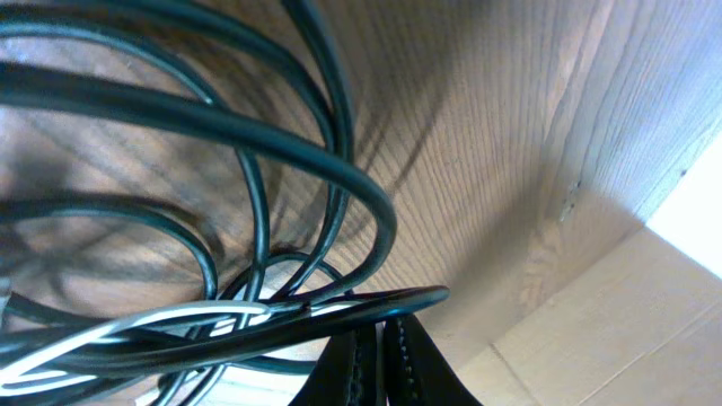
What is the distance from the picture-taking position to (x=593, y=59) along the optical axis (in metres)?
0.178

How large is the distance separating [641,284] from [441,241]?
2.207 feet

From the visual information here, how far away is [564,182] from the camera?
0.289 meters

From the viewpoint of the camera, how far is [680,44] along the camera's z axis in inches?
8.50

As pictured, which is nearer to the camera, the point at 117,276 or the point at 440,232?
the point at 117,276

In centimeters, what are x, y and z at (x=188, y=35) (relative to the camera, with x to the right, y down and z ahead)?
(-4.0, -3.8, 8.2)

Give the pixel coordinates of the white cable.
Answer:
(103, 332)

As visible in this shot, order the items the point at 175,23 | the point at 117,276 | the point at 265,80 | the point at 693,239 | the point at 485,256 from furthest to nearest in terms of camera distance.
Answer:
the point at 693,239 > the point at 485,256 > the point at 117,276 > the point at 265,80 > the point at 175,23

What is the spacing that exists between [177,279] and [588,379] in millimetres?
757

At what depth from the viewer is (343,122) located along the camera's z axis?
120 mm

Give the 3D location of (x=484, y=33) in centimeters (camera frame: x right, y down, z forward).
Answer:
(4.2, -6.1, 12.9)

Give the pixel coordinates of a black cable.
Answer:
(340, 310)

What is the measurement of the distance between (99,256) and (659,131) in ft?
1.360

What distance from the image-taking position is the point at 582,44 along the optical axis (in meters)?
0.164

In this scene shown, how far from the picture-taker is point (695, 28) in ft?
0.690

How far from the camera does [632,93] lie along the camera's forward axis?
0.758 ft

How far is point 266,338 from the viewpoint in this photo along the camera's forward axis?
9.4 cm

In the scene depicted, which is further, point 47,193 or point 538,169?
point 538,169

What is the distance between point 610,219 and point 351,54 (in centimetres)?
53.6
